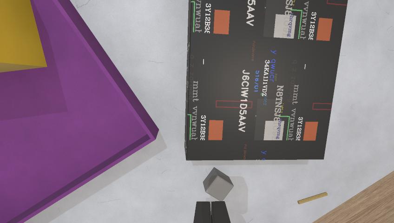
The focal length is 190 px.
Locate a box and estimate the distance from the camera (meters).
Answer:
[261,78], 0.165 meters

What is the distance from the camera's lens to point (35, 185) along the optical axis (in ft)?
0.637

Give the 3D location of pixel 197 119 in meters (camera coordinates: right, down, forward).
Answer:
(0.001, 0.007, 0.165)

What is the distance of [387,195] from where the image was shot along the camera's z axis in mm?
1361

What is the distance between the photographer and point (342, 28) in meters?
0.165

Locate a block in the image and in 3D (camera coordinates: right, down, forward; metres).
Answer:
(217, 184), at (0.021, 0.074, 0.195)

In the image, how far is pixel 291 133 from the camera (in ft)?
0.578

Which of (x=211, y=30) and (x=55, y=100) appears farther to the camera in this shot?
(x=55, y=100)

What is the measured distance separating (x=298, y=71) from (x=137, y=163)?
179 mm

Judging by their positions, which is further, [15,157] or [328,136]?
[328,136]

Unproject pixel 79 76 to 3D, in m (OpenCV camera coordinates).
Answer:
(-0.110, -0.033, 0.182)

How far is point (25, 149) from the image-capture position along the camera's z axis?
187 mm

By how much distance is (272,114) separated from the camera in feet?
0.561

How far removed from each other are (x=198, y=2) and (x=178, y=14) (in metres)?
0.040

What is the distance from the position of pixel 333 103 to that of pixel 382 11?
10.7 cm

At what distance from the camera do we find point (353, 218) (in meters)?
1.363

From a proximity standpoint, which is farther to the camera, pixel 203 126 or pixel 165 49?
pixel 165 49

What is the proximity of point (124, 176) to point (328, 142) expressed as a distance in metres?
0.231

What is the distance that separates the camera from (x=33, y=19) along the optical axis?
0.167 meters
